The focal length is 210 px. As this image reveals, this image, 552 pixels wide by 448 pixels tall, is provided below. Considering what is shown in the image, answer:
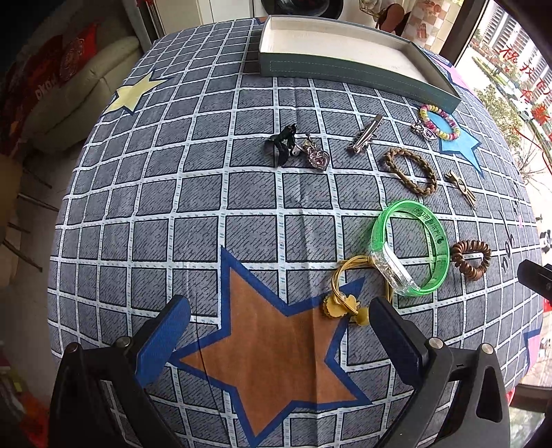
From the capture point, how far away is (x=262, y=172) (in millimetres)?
166

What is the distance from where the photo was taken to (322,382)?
0.124 m

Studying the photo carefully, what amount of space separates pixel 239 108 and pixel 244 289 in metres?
0.177

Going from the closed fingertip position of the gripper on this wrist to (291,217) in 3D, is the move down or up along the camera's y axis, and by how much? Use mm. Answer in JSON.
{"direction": "up", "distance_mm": 48}

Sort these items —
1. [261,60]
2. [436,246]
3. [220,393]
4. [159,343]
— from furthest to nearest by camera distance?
1. [261,60]
2. [436,246]
3. [220,393]
4. [159,343]

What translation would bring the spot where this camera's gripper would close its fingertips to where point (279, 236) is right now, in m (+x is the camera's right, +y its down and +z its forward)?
(0.002, -0.034, 0.022)

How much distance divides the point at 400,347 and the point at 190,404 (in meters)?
0.155

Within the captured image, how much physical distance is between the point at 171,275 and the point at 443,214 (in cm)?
24.4

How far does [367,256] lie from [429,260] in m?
0.065

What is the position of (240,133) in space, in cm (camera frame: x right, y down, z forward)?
(-3.5, -9.5, 18.1)

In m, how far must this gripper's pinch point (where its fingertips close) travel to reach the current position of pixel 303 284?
0.022

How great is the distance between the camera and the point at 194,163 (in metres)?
0.169

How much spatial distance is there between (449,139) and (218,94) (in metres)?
0.287

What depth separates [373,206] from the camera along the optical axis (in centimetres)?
16.0

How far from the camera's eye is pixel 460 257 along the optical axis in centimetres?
14.2

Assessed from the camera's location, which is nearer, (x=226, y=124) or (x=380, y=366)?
(x=380, y=366)

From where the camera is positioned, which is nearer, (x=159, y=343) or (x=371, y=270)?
(x=159, y=343)

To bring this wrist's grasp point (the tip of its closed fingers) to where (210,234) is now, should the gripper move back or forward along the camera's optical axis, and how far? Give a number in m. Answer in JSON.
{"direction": "forward", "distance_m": 0.023}

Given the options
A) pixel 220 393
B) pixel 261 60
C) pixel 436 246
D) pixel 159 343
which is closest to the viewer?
pixel 159 343

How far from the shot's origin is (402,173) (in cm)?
16.2

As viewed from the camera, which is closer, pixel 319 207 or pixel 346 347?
pixel 346 347

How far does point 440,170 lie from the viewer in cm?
17.3

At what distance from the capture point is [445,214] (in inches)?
6.22

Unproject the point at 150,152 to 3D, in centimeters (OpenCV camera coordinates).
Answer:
(-13.0, -8.4, 17.7)

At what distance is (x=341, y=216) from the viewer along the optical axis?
0.155 meters

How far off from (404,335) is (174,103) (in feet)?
0.981

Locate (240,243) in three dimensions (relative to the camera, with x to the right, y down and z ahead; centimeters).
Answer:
(-2.7, 0.6, 15.2)
